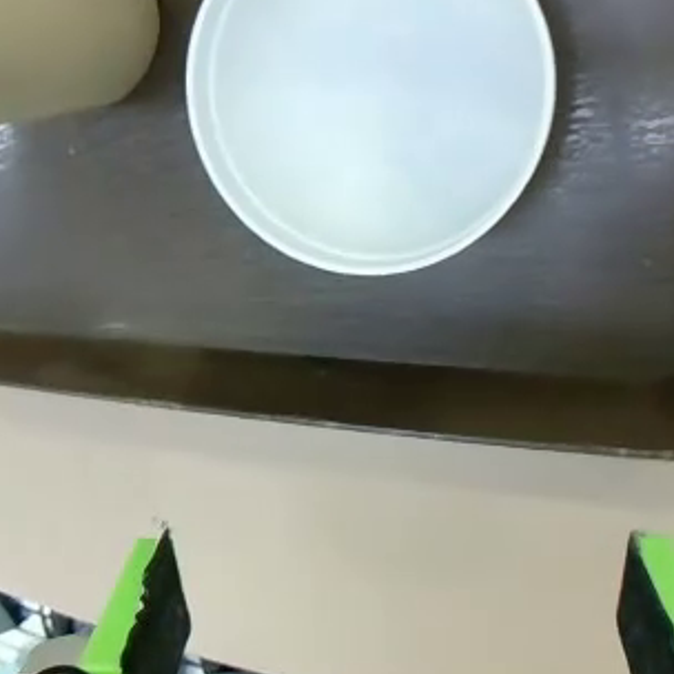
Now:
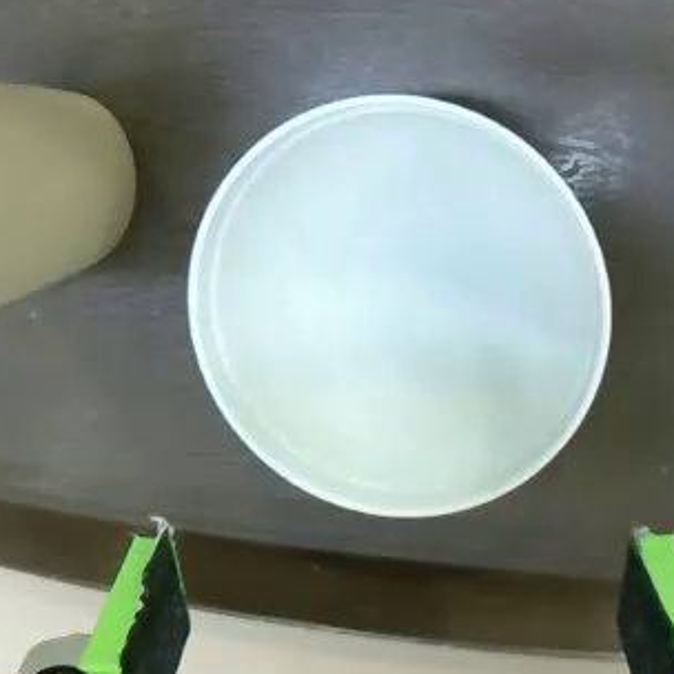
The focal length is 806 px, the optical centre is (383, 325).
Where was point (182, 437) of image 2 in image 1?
[200, 253]
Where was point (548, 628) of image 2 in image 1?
[538, 424]
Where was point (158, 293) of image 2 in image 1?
[176, 119]
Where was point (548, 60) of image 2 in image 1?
out of view
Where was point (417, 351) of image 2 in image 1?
[405, 148]
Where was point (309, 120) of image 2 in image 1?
out of view
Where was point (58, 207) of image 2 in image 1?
[81, 24]
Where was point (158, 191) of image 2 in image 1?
[178, 28]
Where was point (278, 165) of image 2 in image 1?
out of view
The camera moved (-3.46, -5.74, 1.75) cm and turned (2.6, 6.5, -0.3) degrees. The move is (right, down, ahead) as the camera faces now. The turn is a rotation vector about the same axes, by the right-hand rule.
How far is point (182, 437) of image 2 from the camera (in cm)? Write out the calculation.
Same point in image 1: (200, 253)
Lens distortion: small
Without the rotation = (200, 253) rotated by (-2.6, -6.5, 0.3) degrees = (102, 287)
Disparity in y = 287 − 437 = -150 px
Pixels from centre = 287 − 325 = -38 px
Depth = (focal length × move down − pixels from centre × move ahead) / disparity = (806 × (-5.74) − (-38) × 1.75) / (-150) = (-4626.44 − (-66.5)) / (-150) = -4559.94 / (-150) = 30.4 cm
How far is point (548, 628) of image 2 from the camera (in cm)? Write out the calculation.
Same point in image 1: (538, 424)
Lens distortion: too large to triangulate
Depth by eye ≈ 26.2 cm
